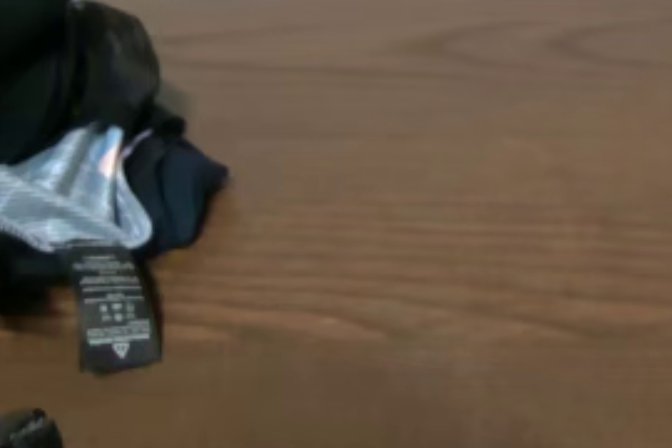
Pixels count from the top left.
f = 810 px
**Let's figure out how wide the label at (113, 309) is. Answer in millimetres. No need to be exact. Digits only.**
28

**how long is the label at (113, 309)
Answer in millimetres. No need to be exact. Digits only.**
49

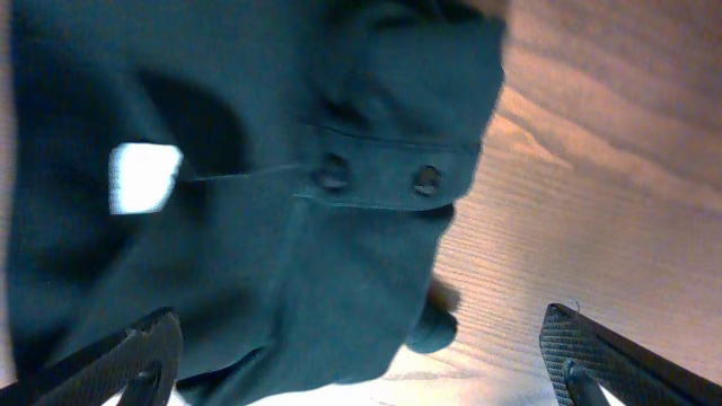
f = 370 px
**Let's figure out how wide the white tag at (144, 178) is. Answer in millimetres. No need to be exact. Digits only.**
37

